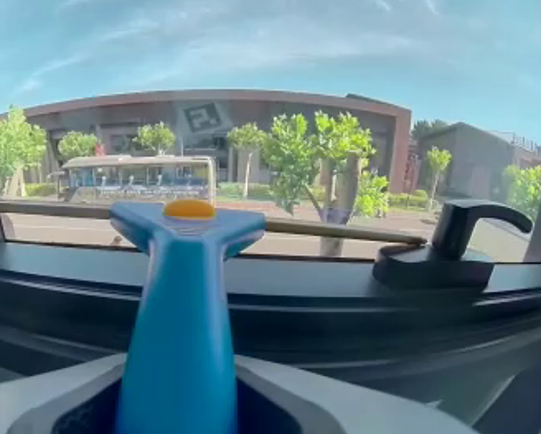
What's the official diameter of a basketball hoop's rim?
18 inches (about 46 cm)
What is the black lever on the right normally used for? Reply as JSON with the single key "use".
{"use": "opening, closing and latching the window"}
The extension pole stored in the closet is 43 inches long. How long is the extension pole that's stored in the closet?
The extension pole is 43 inches long.
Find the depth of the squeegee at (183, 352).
It's roughly 7.0 centimeters from the lens.
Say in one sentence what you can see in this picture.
A blue squeegee-like tool with an orange button is held up to a window that looks out on trees, a bus and a low building.
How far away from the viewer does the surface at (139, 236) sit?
Close to 10.3 centimeters.
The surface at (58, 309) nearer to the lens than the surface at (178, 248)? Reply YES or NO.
NO
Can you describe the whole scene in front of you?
A blue tool with an orange button on top and a long thin bar across it is in front of a dark window frame, with a black handle to the right. Through the glass there are green trees, a bus and low brownish buildings. The sky is blue with thin clouds.
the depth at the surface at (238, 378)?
That's 7.6 centimeters.
